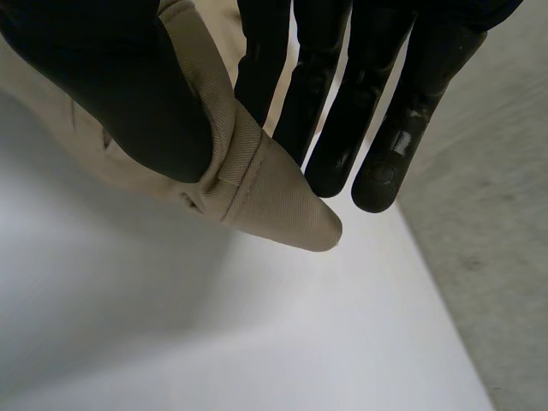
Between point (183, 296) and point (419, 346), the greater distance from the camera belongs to point (419, 346).
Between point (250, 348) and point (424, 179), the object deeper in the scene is point (424, 179).
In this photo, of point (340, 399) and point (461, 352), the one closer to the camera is point (340, 399).
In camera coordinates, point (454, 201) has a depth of 59.6 cm.
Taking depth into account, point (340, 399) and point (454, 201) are 44.8 cm apart.
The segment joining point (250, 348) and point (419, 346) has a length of 30.2 cm.
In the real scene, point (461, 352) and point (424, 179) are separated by 30.1 cm, point to point.
